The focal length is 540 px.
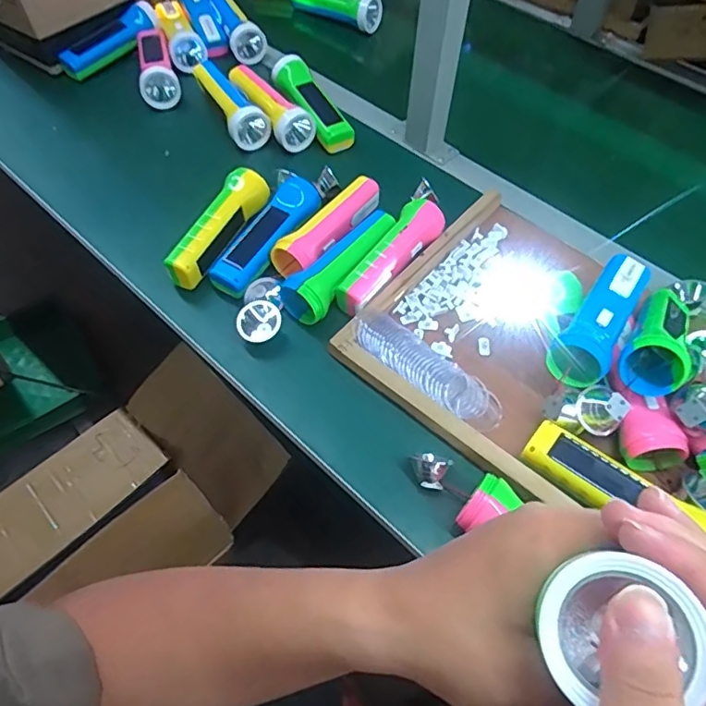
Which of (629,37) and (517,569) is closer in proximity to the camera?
(517,569)

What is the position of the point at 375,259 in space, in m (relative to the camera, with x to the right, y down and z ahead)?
(0.024, -0.099, 0.569)

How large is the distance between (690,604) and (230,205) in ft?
1.82

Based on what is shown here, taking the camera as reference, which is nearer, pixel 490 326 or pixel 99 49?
pixel 490 326

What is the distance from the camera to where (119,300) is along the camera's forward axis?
5.115ft

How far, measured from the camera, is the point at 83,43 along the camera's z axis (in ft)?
2.59

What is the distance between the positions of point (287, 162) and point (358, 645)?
649 mm

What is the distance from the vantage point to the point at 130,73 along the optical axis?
0.80 m

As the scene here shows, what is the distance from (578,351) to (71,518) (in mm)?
827

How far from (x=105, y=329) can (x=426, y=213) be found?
50.76 inches

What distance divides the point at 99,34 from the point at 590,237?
0.76 meters

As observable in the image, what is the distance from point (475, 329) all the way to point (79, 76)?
2.310 feet

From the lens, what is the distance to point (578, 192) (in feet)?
3.32

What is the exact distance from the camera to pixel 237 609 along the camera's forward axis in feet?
0.83

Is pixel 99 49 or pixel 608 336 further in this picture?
pixel 99 49

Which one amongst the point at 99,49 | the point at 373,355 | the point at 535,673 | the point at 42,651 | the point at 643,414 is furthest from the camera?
the point at 99,49

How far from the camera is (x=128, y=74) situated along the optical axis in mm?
789

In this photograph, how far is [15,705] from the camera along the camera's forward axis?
241 millimetres

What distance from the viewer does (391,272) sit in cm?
57.5

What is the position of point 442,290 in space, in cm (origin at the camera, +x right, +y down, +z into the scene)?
(9.7, -6.8, 58.7)

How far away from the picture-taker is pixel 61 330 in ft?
5.13

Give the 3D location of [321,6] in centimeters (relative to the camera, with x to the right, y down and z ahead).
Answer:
(-5.6, -60.5, 94.4)

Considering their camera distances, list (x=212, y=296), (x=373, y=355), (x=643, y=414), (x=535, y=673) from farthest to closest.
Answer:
1. (x=212, y=296)
2. (x=373, y=355)
3. (x=643, y=414)
4. (x=535, y=673)
